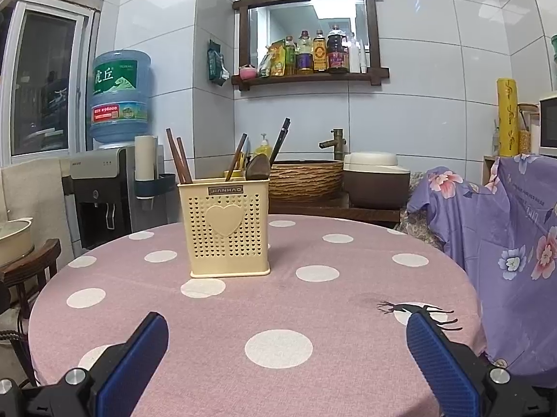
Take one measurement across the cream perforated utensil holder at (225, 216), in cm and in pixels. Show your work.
True size ≈ 13.0 cm
Opposite edges: (184, 229), (267, 226)
Apparent size = sqrt((267 - 184)^2 + (229 - 226)^2) = 83 px
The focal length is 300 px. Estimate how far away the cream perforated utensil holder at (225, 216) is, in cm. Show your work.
Depth = focal length * true size / apparent size = 300 * 13.0 / 83 = 47.0 cm
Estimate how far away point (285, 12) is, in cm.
125.4
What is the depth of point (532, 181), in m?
0.749
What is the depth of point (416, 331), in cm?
10.0
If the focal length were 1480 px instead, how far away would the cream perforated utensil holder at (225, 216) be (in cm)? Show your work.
Depth = focal length * true size / apparent size = 1480 * 13.0 / 83 = 231.8 cm
